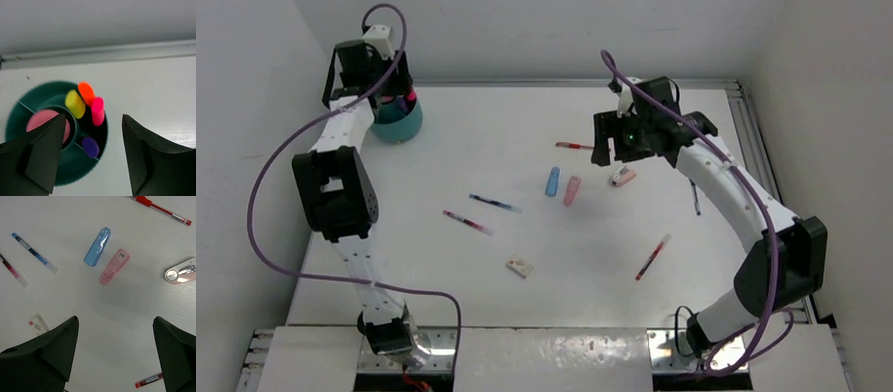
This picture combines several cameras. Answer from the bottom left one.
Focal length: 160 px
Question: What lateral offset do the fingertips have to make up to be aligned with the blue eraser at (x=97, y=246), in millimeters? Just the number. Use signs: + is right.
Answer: -39

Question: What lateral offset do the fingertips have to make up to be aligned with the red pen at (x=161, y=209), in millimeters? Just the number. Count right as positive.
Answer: 85

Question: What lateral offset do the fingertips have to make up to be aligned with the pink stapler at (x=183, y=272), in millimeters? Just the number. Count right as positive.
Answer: 122

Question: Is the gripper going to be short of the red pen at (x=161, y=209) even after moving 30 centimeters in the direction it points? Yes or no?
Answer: no

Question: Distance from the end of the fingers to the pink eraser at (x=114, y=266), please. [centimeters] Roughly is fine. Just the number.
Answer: 20

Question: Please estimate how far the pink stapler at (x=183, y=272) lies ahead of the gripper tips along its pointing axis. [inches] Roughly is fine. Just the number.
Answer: 6

